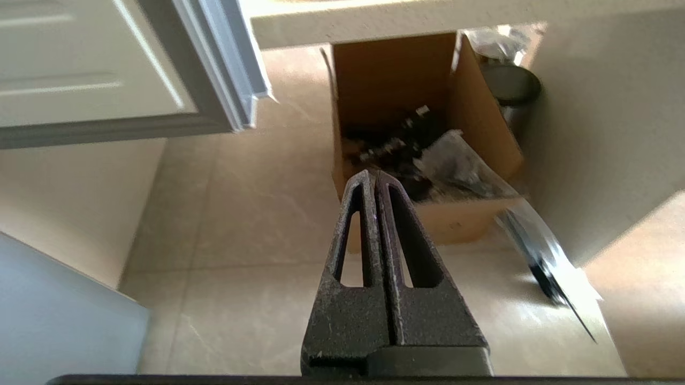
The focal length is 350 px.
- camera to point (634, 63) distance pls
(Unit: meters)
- 0.699m
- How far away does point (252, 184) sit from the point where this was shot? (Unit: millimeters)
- 1300mm
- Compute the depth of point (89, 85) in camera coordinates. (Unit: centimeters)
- 28.0cm
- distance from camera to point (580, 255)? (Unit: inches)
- 36.7in
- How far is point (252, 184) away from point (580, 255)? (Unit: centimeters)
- 107.8cm
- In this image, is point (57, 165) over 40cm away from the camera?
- Yes
